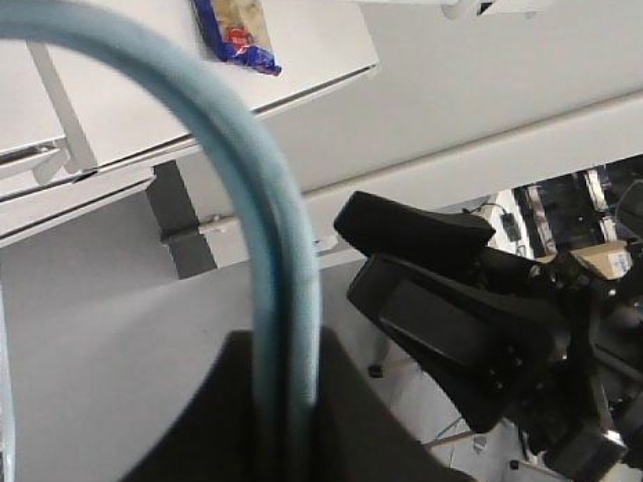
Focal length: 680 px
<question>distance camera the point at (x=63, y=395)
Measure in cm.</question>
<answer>131.1</answer>
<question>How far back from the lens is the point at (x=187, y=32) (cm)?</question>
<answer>66.9</answer>
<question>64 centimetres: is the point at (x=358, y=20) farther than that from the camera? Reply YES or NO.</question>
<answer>YES</answer>
